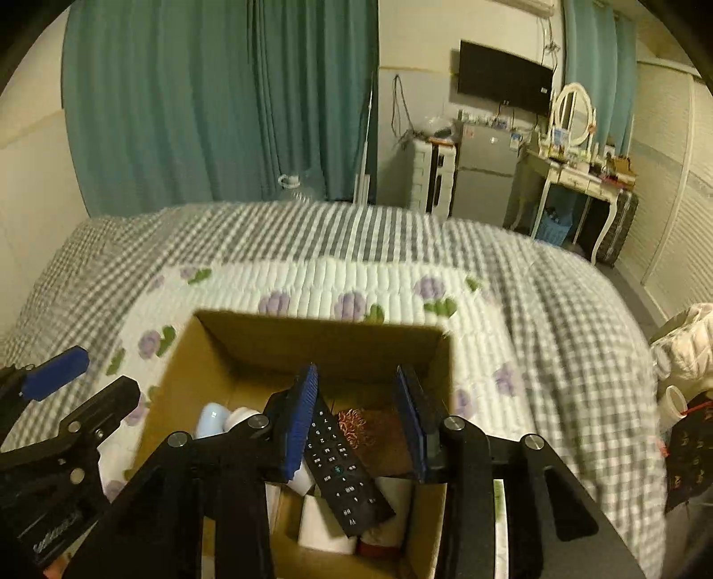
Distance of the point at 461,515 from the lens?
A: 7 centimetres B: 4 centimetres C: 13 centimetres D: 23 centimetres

B

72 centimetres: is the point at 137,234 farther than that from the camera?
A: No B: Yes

A

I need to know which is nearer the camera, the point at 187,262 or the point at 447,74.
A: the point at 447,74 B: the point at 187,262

B

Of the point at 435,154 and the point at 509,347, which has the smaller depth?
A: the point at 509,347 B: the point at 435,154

A

